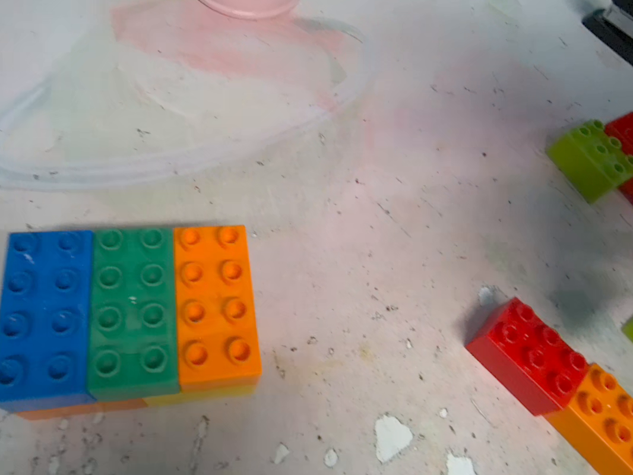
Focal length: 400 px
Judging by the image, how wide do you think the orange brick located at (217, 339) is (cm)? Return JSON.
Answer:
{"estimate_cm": 3.0}
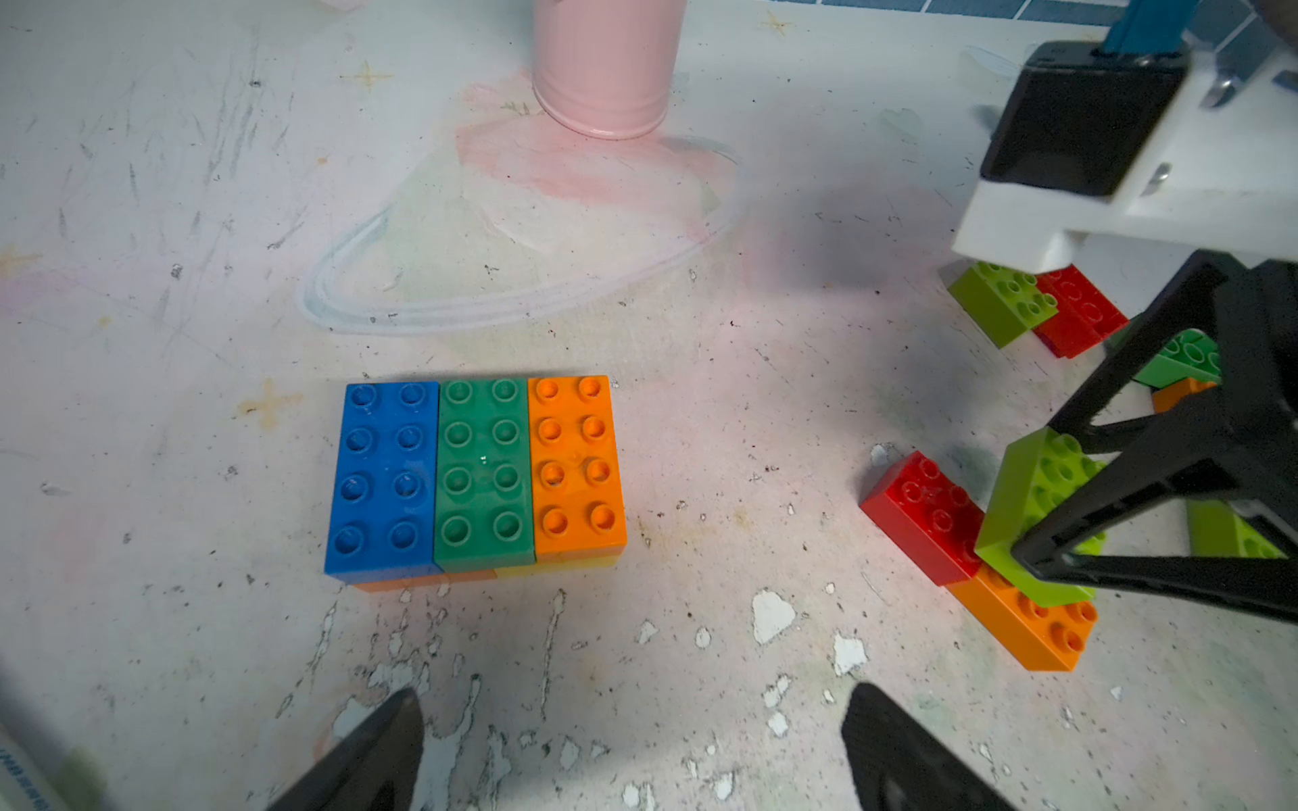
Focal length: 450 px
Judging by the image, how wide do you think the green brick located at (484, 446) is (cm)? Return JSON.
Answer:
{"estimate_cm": 3.0}
